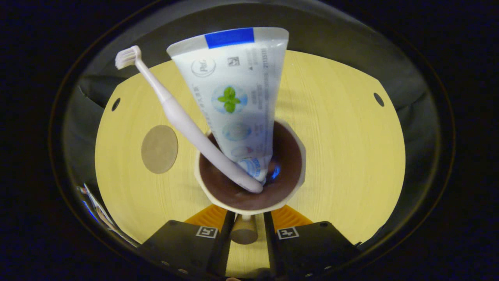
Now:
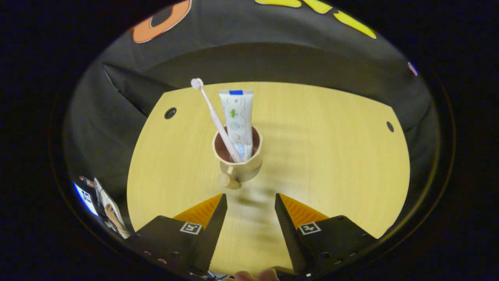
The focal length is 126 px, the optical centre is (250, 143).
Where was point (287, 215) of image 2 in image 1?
on the gripper
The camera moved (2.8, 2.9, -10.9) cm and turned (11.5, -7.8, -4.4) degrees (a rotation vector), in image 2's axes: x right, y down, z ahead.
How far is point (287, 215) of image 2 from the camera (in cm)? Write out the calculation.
In image 1: it moves with the camera, so can't triangulate
Depth ≈ 9.2 cm
